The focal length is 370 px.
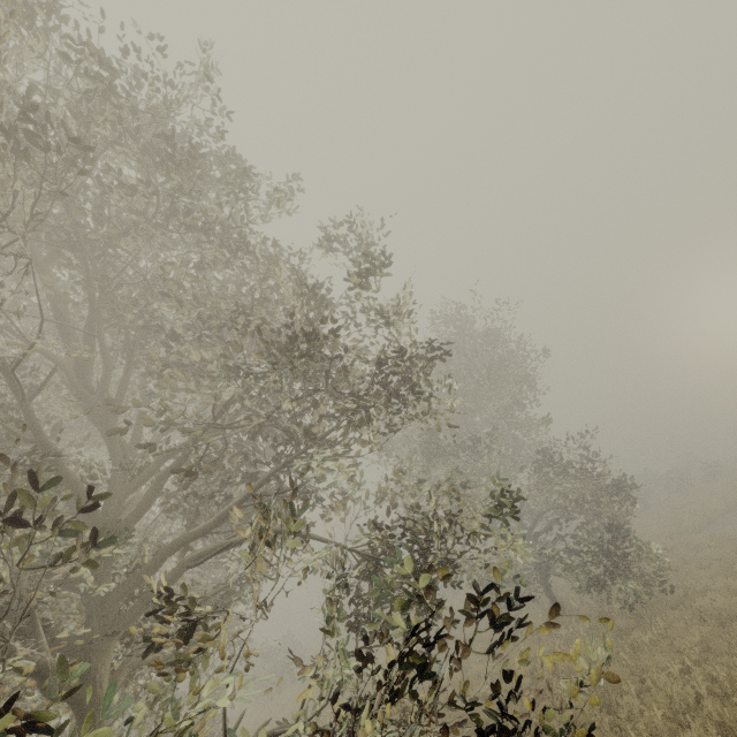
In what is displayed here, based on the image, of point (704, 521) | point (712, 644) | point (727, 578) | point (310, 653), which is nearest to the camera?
point (712, 644)

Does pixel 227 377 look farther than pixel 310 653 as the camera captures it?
No

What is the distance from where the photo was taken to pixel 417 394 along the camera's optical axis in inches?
257

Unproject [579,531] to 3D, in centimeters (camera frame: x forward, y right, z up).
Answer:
(1523, 873, -673)

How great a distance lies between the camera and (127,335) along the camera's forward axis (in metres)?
7.43

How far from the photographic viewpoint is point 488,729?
8.32ft

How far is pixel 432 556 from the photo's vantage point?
842 cm

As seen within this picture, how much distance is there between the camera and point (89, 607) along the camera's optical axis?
5.32 m

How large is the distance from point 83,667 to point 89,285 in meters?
6.66

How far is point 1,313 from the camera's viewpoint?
635 centimetres

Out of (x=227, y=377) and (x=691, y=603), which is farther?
(x=691, y=603)

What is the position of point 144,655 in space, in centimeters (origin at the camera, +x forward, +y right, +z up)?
(353, -215, -275)

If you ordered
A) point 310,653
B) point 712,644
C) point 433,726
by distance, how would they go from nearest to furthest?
point 712,644 → point 433,726 → point 310,653

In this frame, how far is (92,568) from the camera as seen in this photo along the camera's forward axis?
3.16 m

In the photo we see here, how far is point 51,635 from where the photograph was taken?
16.3 feet

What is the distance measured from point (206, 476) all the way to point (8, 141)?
6766 millimetres

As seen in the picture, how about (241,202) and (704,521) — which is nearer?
(241,202)

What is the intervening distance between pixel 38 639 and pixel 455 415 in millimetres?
19591

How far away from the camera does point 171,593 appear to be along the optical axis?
393cm

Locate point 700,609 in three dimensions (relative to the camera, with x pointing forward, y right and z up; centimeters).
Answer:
(1175, 1059, -769)

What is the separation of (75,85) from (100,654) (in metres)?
9.26

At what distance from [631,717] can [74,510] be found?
12604mm
